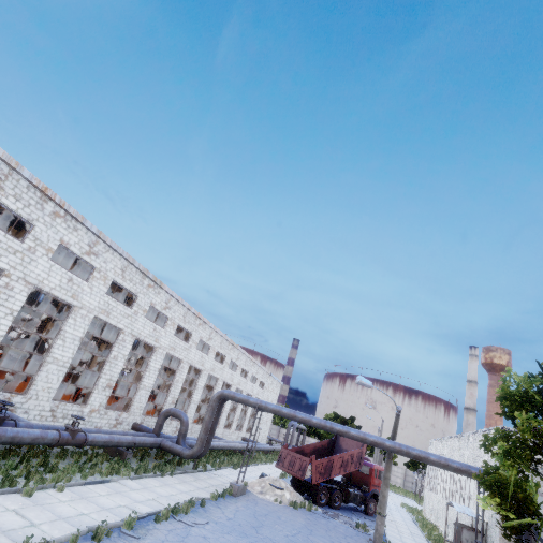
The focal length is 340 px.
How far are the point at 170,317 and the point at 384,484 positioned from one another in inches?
749

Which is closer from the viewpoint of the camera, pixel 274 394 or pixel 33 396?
pixel 33 396

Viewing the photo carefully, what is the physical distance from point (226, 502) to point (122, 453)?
6.35m

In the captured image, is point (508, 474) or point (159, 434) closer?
point (508, 474)

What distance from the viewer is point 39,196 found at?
53.8 feet

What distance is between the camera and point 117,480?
15.1m

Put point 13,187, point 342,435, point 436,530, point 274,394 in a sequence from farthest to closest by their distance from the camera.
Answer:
point 274,394
point 436,530
point 342,435
point 13,187

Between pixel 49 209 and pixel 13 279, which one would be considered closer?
pixel 13 279

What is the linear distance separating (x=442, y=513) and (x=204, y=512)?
25.6 meters

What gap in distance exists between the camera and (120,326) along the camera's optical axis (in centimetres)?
2299

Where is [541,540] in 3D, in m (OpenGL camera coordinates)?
(10.09, -10.12, -13.36)

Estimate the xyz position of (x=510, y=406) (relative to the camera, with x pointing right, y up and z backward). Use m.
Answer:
(10.62, -6.04, -15.84)

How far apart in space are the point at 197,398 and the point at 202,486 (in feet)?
52.6

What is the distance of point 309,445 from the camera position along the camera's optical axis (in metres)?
28.3

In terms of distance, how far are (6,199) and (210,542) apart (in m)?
16.5

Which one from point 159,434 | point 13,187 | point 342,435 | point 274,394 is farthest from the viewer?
point 274,394

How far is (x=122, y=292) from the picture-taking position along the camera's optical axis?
3105cm

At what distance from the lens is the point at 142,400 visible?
2635cm

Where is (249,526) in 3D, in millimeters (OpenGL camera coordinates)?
(-1016, -11335, -15232)

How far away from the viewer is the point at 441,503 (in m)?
31.3

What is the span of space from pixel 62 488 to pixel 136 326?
13.4 meters

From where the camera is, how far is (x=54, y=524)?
9.54 meters

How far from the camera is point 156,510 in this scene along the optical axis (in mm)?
12845
